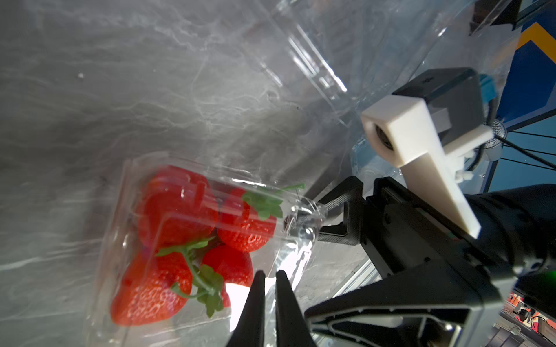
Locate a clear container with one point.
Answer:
(126, 210)

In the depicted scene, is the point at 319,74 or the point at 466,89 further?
the point at 319,74

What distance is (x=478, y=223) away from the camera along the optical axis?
0.111 m

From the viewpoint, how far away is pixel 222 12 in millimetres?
102

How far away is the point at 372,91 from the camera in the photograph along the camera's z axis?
0.180m

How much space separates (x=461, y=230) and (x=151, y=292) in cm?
17.5

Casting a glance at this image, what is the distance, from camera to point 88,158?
0.095 meters

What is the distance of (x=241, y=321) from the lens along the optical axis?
2.53 inches

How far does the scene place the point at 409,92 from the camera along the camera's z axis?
4.17 inches

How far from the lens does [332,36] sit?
0.460 feet

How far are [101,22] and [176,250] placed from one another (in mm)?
104

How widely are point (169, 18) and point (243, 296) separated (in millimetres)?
152

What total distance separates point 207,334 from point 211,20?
0.227 m

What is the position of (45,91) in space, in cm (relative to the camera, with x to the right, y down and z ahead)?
(-9.5, -3.1, 8.1)

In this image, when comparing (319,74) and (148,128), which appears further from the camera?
(319,74)

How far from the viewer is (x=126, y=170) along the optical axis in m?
0.104

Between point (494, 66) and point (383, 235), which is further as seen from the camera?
point (494, 66)

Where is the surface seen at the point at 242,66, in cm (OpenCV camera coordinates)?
(-1.8, -5.8, 11.6)
